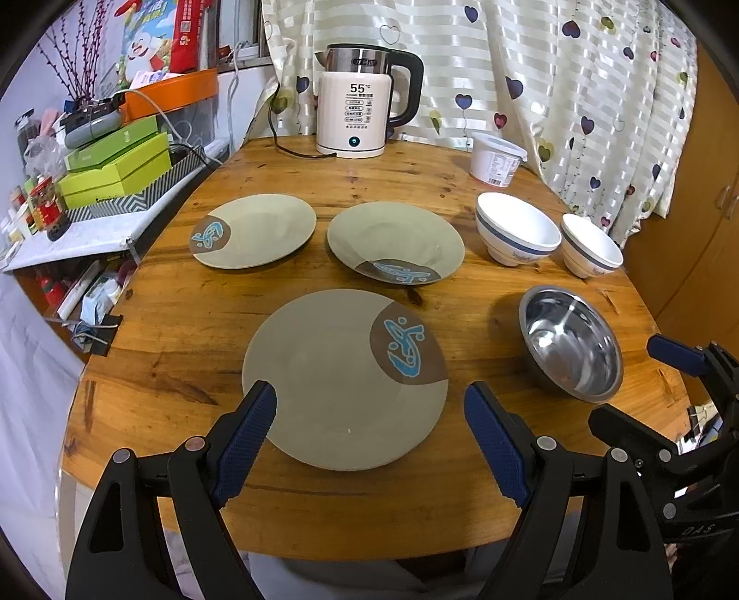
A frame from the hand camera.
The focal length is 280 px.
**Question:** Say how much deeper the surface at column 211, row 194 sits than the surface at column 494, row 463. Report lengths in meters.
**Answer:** 0.305

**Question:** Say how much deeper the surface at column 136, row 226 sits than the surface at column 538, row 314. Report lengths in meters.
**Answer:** 0.085

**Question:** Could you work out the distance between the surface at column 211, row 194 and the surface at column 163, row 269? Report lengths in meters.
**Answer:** 0.181

